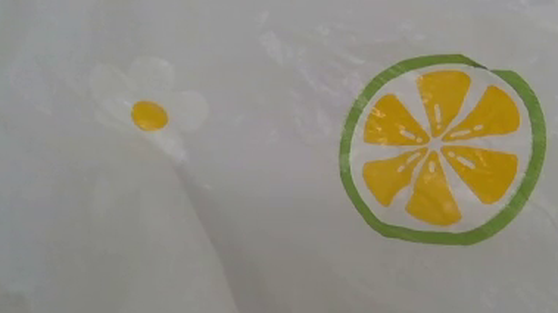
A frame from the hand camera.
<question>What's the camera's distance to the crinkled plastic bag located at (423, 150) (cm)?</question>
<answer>about 18.4 centimetres</answer>
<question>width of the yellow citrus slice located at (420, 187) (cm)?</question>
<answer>about 6.4 centimetres</answer>
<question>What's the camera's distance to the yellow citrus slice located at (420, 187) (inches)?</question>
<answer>about 7.2 inches</answer>
